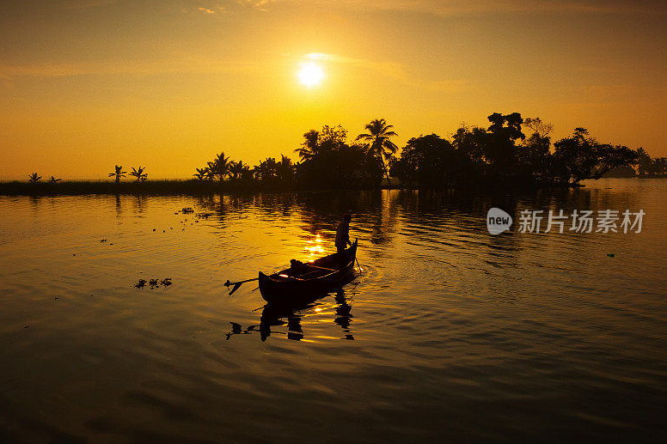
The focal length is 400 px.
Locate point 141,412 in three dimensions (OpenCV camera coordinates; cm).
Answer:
(-376, 373, 782)

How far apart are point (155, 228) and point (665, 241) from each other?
38.7 meters

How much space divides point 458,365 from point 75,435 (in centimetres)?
804

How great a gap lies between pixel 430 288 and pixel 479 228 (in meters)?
20.5

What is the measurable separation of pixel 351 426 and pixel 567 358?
6.16 meters

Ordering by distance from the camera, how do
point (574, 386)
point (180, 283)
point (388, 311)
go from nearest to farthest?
point (574, 386) < point (388, 311) < point (180, 283)

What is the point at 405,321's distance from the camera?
1261 cm

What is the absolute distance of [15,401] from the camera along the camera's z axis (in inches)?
325

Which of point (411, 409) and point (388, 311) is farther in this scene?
point (388, 311)

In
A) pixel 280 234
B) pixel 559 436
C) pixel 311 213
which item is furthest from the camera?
pixel 311 213

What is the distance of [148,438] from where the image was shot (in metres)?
7.00

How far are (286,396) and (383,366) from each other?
2.57m

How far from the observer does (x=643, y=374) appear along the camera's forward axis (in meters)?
9.19

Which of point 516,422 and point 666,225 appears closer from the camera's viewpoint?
point 516,422

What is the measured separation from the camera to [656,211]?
4831cm

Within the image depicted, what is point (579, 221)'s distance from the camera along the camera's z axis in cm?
3950

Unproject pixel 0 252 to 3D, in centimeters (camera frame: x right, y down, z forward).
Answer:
(-2036, 185, 2444)

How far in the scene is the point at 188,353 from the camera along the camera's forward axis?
10468 millimetres

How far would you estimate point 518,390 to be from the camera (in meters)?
8.51

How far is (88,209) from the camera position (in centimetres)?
5316

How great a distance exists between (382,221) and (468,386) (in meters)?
32.7

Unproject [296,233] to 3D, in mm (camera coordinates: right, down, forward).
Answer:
(-3023, 935, 33096)

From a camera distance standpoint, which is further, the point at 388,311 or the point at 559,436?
the point at 388,311
